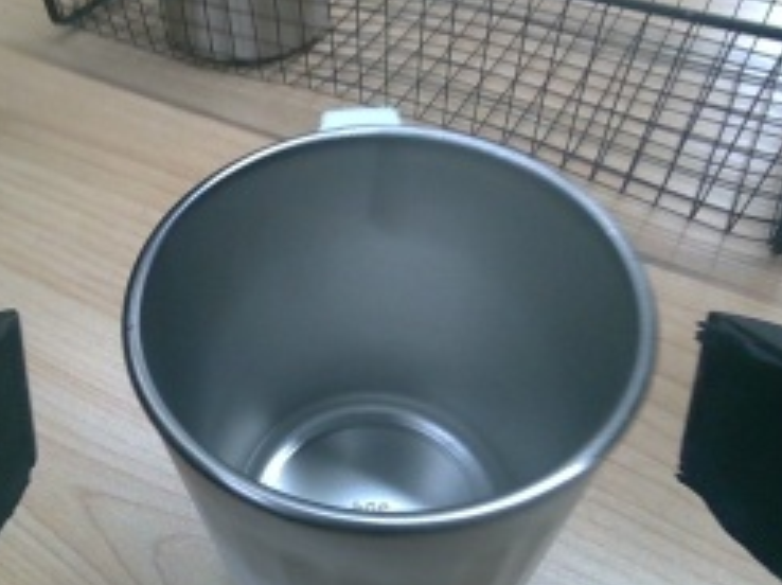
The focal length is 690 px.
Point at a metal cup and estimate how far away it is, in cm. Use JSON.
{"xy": [392, 316], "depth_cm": 17.6}
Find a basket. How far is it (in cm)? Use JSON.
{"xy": [691, 52], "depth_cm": 33.2}
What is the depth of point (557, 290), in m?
0.139
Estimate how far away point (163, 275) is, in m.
0.131
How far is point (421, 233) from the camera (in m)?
0.158
